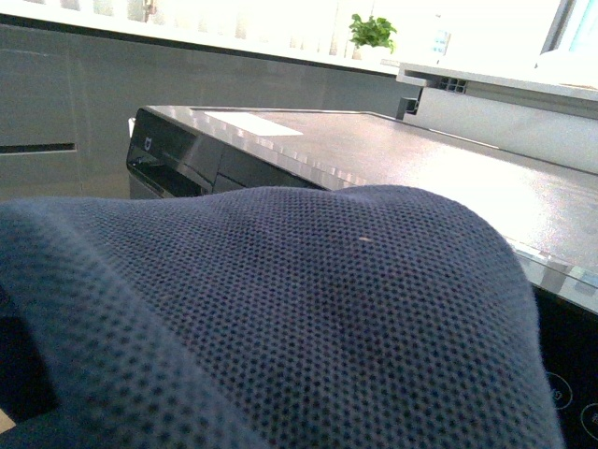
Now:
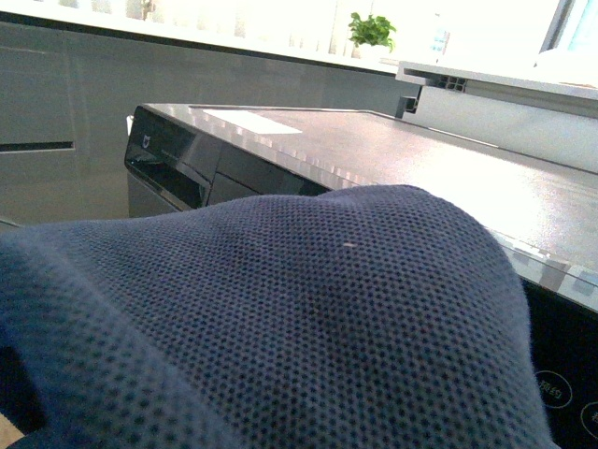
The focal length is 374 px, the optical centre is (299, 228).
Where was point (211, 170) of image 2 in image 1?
[213, 172]
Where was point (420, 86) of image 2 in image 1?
[420, 87]
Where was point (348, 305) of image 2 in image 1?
moved
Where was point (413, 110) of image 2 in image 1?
[414, 112]
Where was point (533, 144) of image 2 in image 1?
[533, 145]
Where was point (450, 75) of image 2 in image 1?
[451, 76]
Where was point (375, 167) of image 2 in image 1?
[375, 169]
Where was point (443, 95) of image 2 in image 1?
[444, 97]
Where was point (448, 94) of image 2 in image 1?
[449, 96]
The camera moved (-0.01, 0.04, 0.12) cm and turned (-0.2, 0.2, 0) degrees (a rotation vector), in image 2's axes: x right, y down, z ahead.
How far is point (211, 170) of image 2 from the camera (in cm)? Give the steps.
Same point in image 1: (213, 172)
Lens distortion: small
With the camera's turn undone = (213, 172) rotated by (0.2, -0.2, 0) degrees = (212, 171)
Shift in x = 212 - 211 = 1 px, too small to triangulate
Depth by eye ~ 36.1 cm
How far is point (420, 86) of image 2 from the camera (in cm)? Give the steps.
Same point in image 1: (420, 87)
Lens distortion: small
With the camera's turn undone = (420, 87) rotated by (0.2, -0.2, 0) degrees = (419, 86)
Shift in x = 419 - 420 = -1 px, too small to triangulate
Depth by eye ~ 73.5 cm
